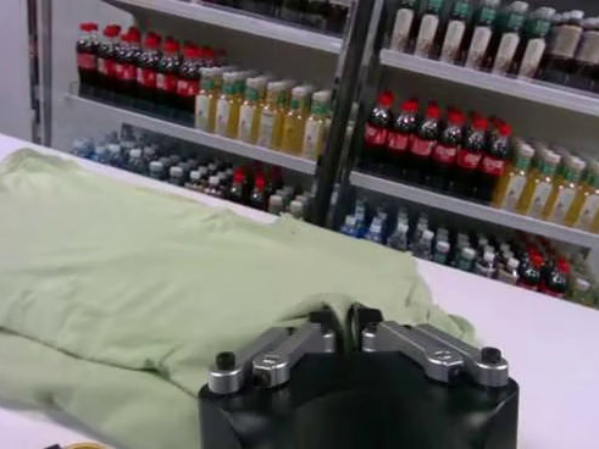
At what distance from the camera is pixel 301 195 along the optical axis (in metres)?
1.391

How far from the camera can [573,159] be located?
108.7cm

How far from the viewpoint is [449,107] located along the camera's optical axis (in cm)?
130.8

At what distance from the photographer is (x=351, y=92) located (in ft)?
3.548

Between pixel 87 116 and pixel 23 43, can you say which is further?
pixel 23 43

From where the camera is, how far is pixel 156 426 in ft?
0.766

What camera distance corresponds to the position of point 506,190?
1.128m

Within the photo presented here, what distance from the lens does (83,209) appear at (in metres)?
0.472

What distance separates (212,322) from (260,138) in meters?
1.022

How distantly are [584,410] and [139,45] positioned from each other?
4.756 feet

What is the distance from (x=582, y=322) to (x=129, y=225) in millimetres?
525

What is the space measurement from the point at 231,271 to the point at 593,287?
1.219m

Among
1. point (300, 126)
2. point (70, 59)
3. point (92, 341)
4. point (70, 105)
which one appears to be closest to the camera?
point (92, 341)

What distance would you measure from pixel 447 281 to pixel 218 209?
0.972ft

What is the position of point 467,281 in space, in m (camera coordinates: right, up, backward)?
(0.208, -0.070, -0.483)

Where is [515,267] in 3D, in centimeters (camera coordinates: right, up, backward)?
(65.5, -13.1, -116.9)

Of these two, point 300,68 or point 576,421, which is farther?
point 300,68

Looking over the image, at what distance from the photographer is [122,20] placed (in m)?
1.696

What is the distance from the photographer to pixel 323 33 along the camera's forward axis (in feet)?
3.926

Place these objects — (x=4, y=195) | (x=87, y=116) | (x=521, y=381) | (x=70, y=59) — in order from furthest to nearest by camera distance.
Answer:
(x=70, y=59)
(x=87, y=116)
(x=4, y=195)
(x=521, y=381)

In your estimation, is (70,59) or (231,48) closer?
(231,48)

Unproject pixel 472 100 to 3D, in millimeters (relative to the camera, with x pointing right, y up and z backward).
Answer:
(602, 430, -1358)

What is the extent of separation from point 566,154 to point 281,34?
92.5 centimetres
